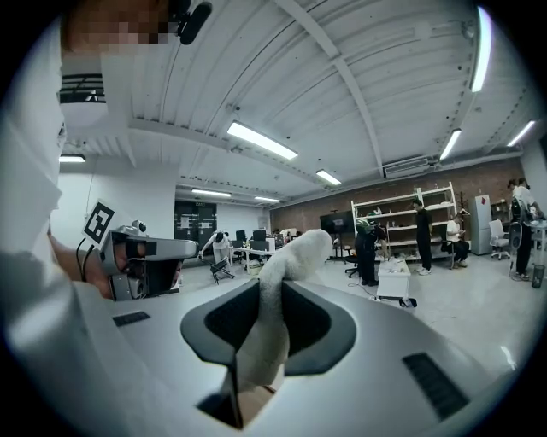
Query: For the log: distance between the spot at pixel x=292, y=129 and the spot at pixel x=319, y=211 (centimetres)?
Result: Approx. 378.5 cm
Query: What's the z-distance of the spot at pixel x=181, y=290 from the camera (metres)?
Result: Approx. 2.290 m
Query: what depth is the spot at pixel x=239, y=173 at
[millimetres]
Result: Approx. 3477 mm
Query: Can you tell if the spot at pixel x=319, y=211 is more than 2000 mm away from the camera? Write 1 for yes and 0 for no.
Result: 1
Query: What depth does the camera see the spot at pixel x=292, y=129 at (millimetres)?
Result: Approx. 1928 mm
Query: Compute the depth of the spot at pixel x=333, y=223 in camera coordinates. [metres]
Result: Approx. 4.280 m
